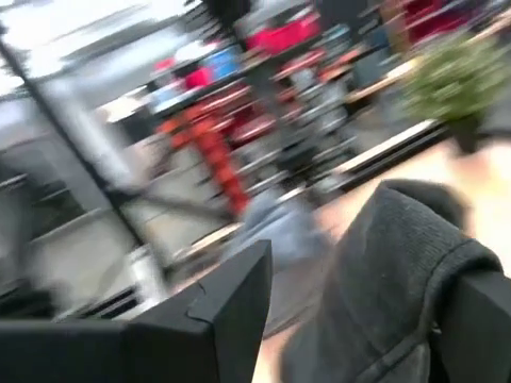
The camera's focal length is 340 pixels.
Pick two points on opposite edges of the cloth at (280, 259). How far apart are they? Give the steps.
True span ~ 17.0 cm
Edges: (249, 203), (309, 309)
Apparent span = sqrt((309 - 249)**2 + (309 - 203)**2) = 122 px
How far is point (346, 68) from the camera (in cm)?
241.9
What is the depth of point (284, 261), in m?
0.39
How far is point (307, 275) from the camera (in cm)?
42.7
